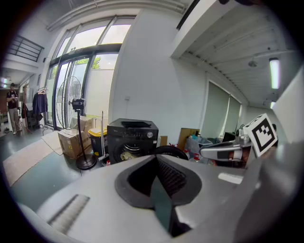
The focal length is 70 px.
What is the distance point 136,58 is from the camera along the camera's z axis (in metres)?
1.196

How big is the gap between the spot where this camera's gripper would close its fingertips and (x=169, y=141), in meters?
1.714

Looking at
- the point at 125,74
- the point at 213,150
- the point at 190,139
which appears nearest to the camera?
the point at 213,150

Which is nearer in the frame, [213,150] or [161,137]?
[213,150]

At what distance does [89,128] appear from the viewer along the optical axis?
1253 mm

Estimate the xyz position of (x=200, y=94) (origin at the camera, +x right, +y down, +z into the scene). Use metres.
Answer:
(1.231, -0.712, 1.615)

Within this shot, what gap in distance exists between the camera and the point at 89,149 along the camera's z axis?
4.013ft

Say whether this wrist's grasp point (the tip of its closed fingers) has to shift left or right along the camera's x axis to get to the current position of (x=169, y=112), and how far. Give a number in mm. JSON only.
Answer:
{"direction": "right", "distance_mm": 361}

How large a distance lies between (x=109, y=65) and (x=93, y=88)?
711 millimetres

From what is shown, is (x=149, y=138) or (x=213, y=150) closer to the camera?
(x=213, y=150)

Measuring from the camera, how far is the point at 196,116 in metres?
1.717

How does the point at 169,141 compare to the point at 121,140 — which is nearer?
the point at 121,140

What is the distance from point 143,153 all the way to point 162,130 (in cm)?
83.6

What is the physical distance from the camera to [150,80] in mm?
1345

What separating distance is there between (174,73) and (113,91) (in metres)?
1.353

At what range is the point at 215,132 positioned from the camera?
207.9cm

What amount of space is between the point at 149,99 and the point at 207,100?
1.726 m

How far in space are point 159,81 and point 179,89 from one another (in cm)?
50.2

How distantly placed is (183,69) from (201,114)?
1.238m

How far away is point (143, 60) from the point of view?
1234 millimetres

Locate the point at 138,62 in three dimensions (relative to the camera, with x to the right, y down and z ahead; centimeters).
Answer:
(-29.5, -122.8, 122.8)

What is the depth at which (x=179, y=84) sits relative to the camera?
146.4 cm

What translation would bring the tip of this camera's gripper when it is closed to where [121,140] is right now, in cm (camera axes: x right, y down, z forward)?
(-35.7, 15.5, 62.7)

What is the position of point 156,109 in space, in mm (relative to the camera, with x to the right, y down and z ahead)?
(71, -252, 1490)

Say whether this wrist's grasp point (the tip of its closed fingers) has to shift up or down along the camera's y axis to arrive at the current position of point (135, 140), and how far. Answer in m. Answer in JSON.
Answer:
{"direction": "down", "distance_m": 0.161}

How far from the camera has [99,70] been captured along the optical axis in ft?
4.434

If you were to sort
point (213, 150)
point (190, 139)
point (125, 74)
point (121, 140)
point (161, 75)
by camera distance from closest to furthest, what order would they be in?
point (213, 150)
point (121, 140)
point (125, 74)
point (161, 75)
point (190, 139)
